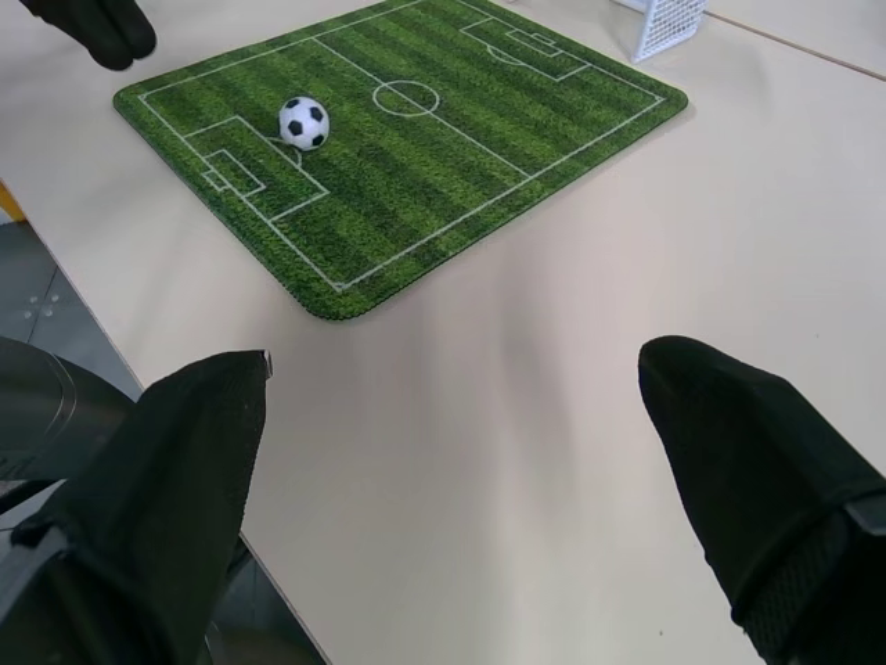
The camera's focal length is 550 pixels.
Prompt: If the image were rotated by 180 degrees, would the goal lie to the left or right of the soccer ball?
Response: left

Prompt: Is the goal's center x pixel coordinate less than the soccer ball's?
Response: no

